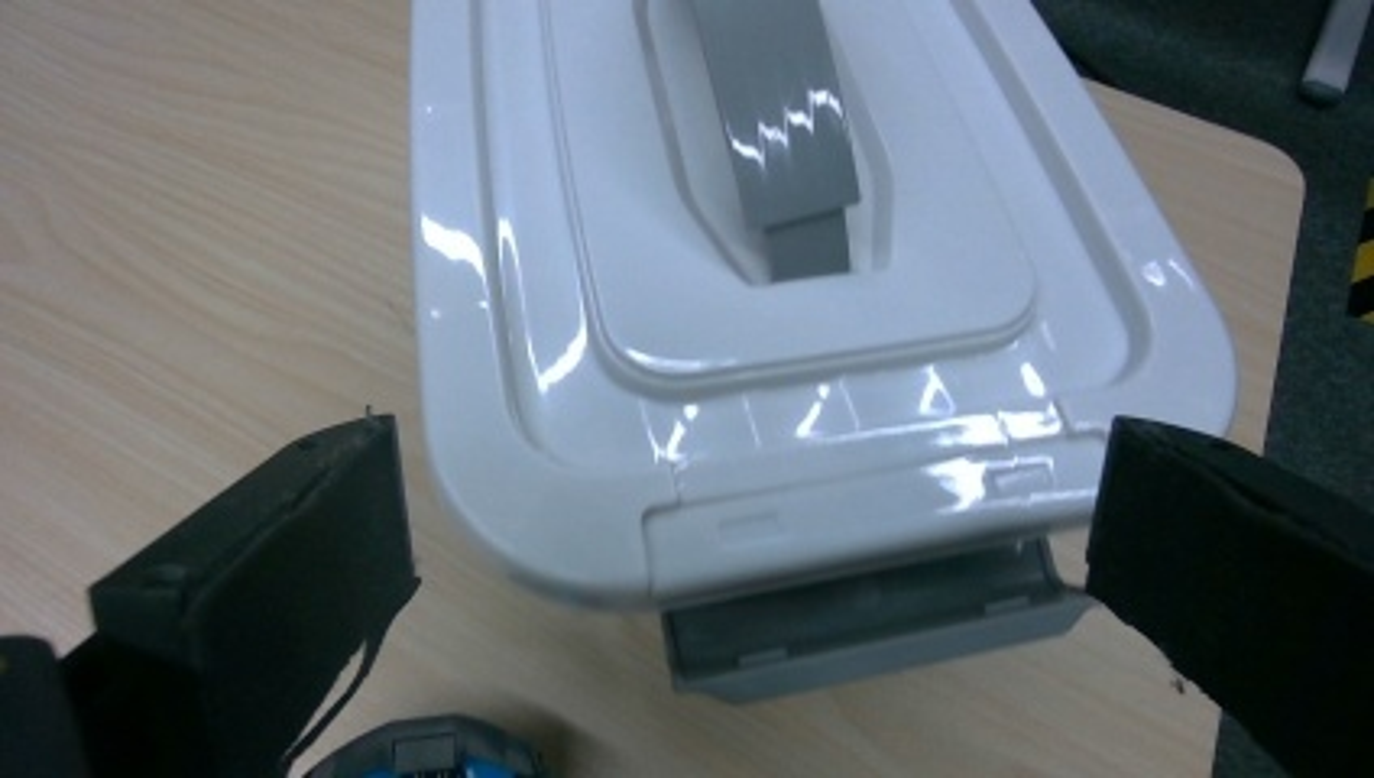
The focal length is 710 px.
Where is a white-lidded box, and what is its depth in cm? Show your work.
Pixel: (779, 306)
Opposite edges: (422, 350), (1233, 350)
Apparent size = 1233 - 422 = 811 px
Actual size ≈ 17.1 cm
Distance from the camera = focal length · actual size / apparent size = 710 · 17.1 / 811 = 15.0 cm
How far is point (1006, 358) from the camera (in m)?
0.15
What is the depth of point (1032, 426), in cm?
14.0
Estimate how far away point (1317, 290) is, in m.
1.09
